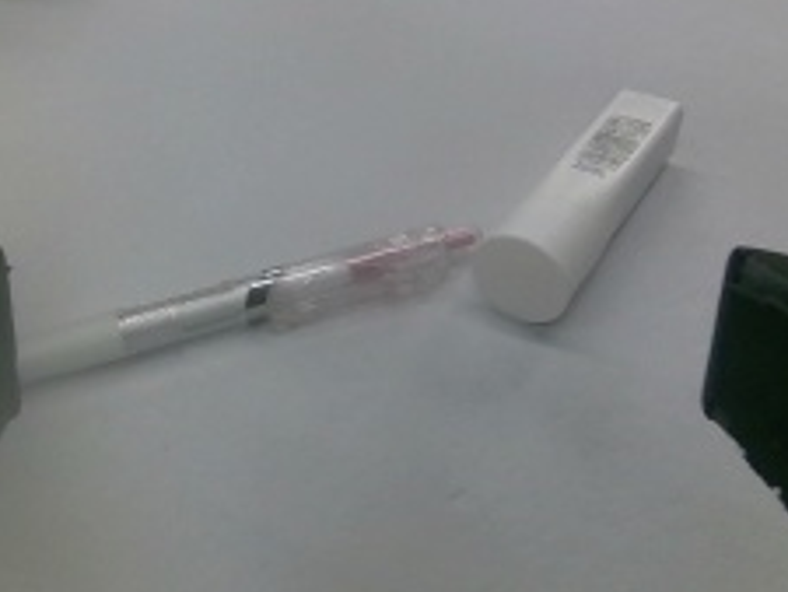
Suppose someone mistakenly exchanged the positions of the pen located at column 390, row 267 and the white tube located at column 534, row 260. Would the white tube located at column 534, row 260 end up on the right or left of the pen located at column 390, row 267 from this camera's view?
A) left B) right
A

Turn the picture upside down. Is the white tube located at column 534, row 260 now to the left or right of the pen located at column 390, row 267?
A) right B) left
B

